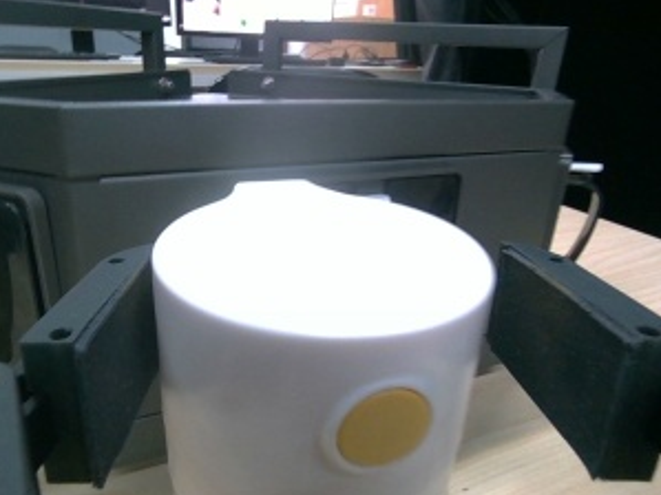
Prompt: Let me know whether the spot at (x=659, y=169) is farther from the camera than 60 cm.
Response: yes

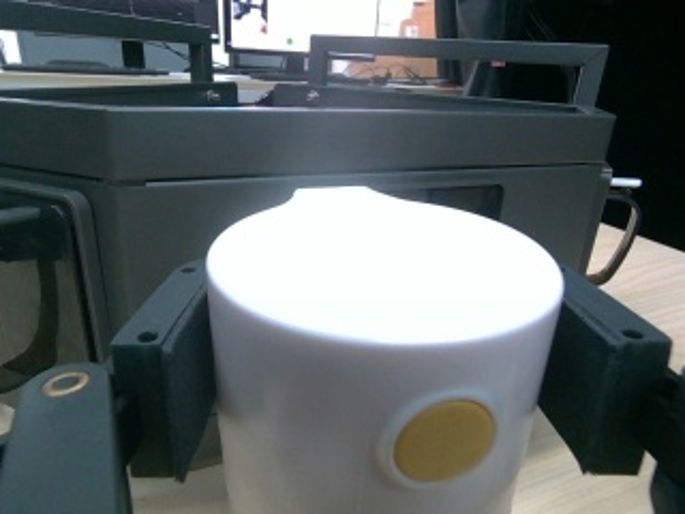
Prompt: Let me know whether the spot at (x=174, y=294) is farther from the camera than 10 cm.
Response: no

